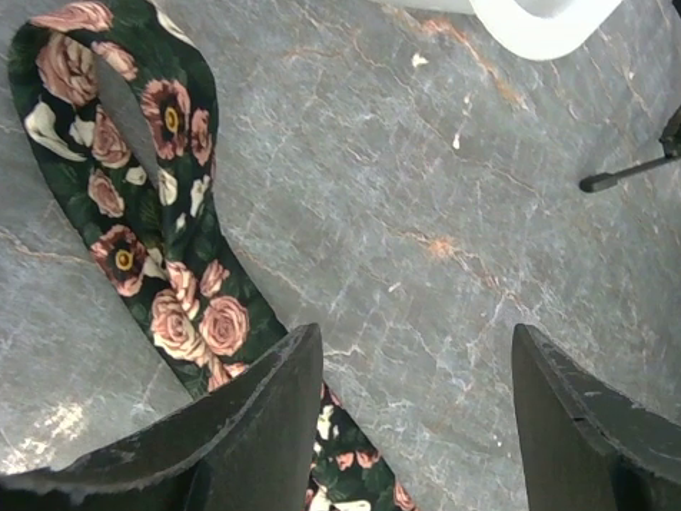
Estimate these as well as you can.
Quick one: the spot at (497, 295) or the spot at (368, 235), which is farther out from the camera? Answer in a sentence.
It would be the spot at (497, 295).
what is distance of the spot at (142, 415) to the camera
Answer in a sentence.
It's roughly 245 mm from the lens.
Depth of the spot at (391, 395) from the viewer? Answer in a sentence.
That's 315 mm.
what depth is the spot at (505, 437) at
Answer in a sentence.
It's roughly 373 mm from the lens.
